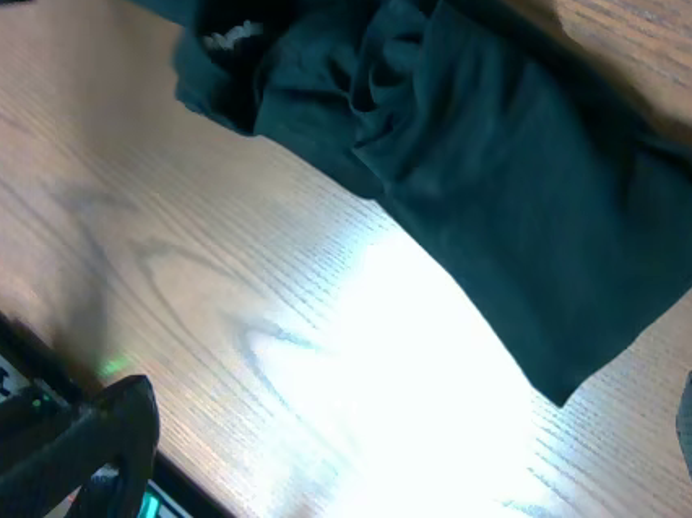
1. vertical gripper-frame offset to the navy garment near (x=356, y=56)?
Up by 35 millimeters
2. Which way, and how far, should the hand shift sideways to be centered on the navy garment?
Left by 33 millimeters
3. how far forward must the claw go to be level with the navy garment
229 millimeters
